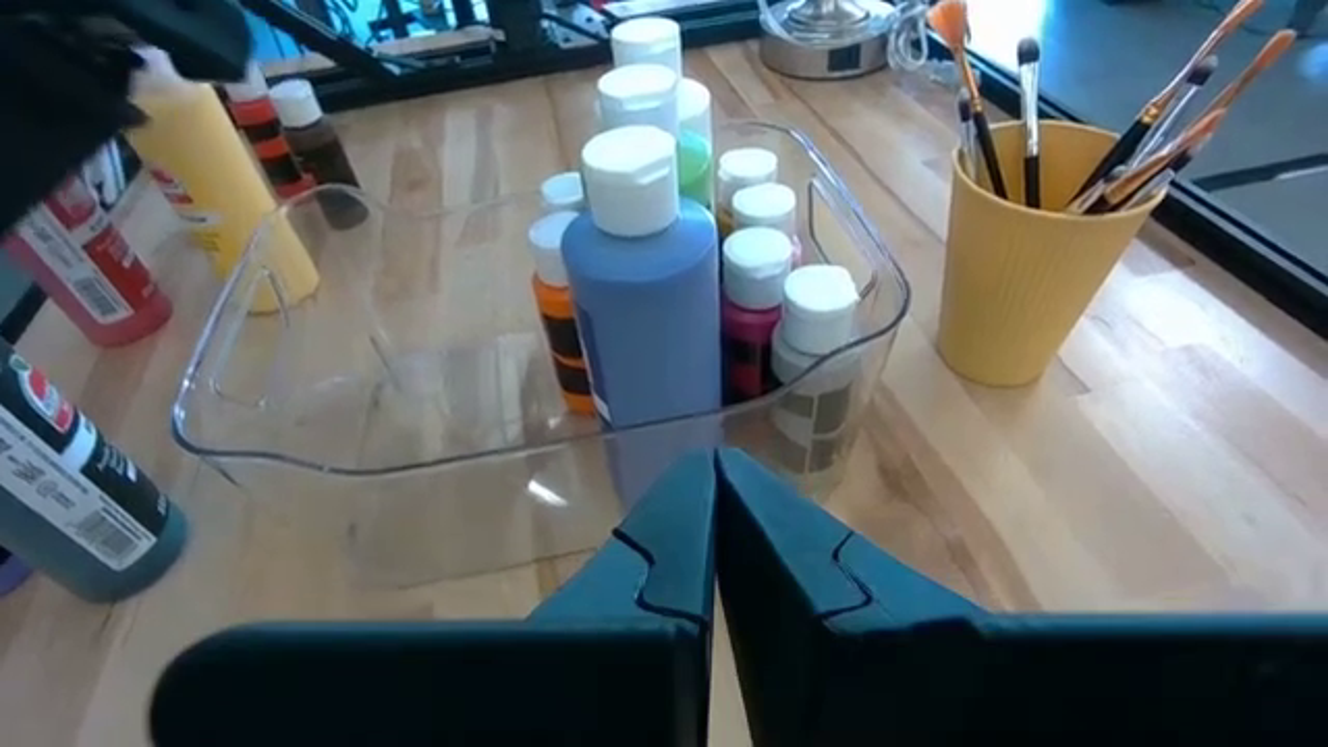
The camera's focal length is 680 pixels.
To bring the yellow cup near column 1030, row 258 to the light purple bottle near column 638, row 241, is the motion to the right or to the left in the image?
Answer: Left
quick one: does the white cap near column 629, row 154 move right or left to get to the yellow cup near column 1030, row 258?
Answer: Right
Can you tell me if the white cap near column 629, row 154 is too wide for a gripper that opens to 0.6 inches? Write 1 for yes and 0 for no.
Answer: 1
